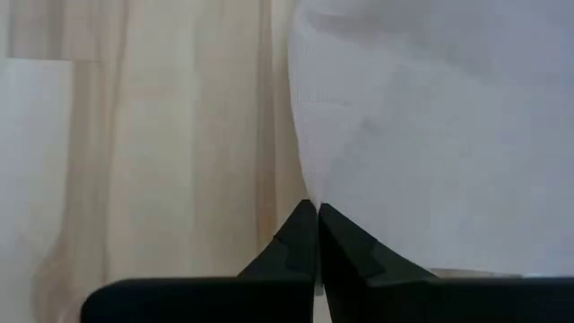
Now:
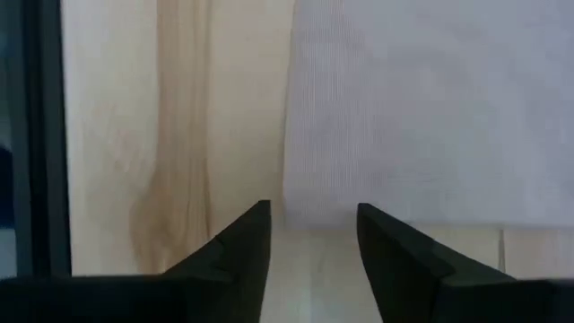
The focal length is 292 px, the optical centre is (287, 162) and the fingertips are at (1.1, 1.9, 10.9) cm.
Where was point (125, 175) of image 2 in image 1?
[31, 243]
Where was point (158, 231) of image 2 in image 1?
[57, 294]
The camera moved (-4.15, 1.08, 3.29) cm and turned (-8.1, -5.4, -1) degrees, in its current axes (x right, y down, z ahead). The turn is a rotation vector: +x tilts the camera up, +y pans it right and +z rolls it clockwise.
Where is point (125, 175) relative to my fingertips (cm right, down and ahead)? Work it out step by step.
Match in image 1: (31, 243)
Lens distortion: small
Corrected for the turn = (31, 243) rotated by (8.1, 5.4, 1) degrees = (81, 192)
Parallax in x = 81 - 125 = -44 px
Pixels from centre = 81 - 287 = -206 px
Depth = (focal length * move right - pixels from centre * move ahead) / parallax = (292 * (-4.15) - (-206) * 3.29) / (-44) = (-1211.8 - (-677.74)) / (-44) = -534.06 / (-44) = 12.1 cm
Right of the camera = (x - centre x) * depth / focal length = (125 - 287) * 12.1 / 292 = -6.7 cm
Down from the camera = (y - centre y) * depth / focal length = (175 - 162) * 12.1 / 292 = 0.5 cm
Offset = (right, down, depth) - fingertips = (-6.7, 0.5, 12.1) - (1.1, 1.9, 10.9) = (-7.8, -1.4, 1.2) cm
Between the fingers? no
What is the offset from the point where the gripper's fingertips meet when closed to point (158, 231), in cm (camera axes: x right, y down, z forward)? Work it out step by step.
Match in image 1: (57, 294)
Lens distortion: small
Corrected for the turn = (57, 294) rotated by (8.1, 5.4, 1) degrees = (106, 237)
Parallax in x = 106 - 158 = -52 px
Pixels from centre = 106 - 287 = -181 px
Depth = (focal length * move right - pixels from centre * move ahead) / parallax = (292 * (-4.15) - (-181) * 3.29) / (-52) = (-1211.8 - (-595.49)) / (-52) = -616.31 / (-52) = 11.9 cm
Right of the camera = (x - centre x) * depth / focal length = (158 - 287) * 11.9 / 292 = -5.3 cm
Down from the camera = (y - centre y) * depth / focal length = (231 - 162) * 11.9 / 292 = 2.8 cm
Offset = (right, down, depth) - fingertips = (-5.3, 2.8, 11.9) - (1.1, 1.9, 10.9) = (-6.4, 0.9, 1.0) cm
Between the fingers? no
